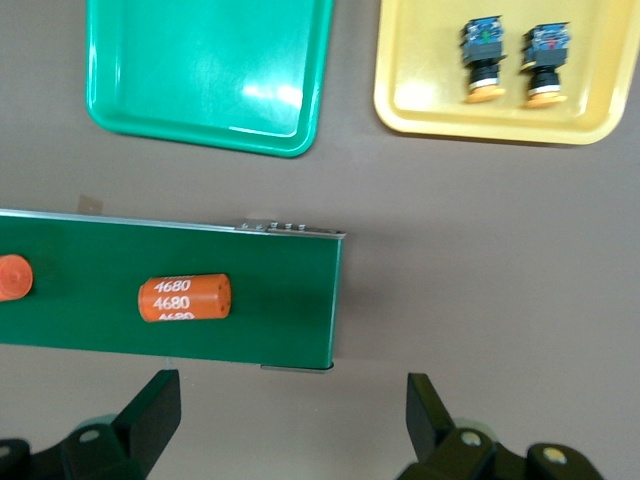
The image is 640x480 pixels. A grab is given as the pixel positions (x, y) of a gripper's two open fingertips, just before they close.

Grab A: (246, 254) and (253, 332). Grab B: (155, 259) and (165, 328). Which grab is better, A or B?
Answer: B

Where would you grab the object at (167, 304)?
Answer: [[186, 254], [201, 330]]

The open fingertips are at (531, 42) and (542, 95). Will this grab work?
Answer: No

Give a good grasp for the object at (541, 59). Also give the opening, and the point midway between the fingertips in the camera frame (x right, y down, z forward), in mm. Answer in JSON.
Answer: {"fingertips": [[510, 69], [563, 69]], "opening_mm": 57, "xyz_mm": [234, -188, 418]}

